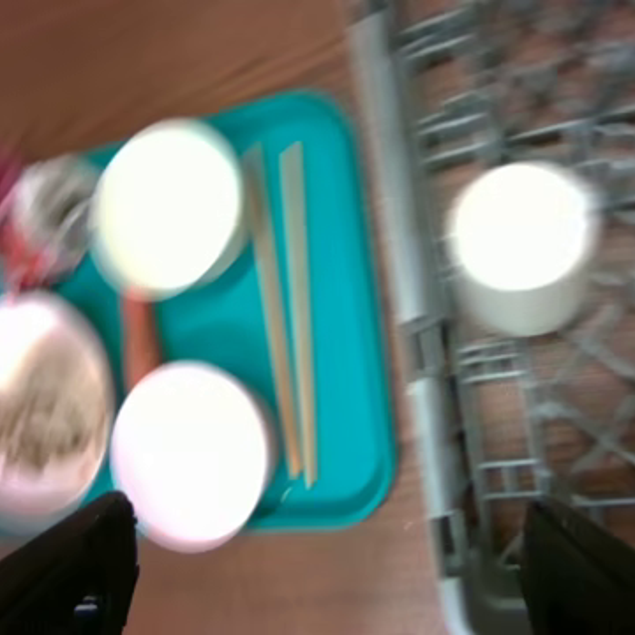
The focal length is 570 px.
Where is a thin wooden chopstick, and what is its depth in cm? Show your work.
Position in the image: (293, 152)
Edge pixels: (290, 147), (310, 485)
Apparent span = sqrt((310 - 290)**2 + (485 - 147)**2) = 339 px
Physical span ~ 24.4 cm
Depth = focal length * physical span / apparent span = 570 * 24.4 / 339 = 41.0 cm
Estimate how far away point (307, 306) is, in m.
0.41
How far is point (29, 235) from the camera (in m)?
0.47
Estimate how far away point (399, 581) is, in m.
0.38
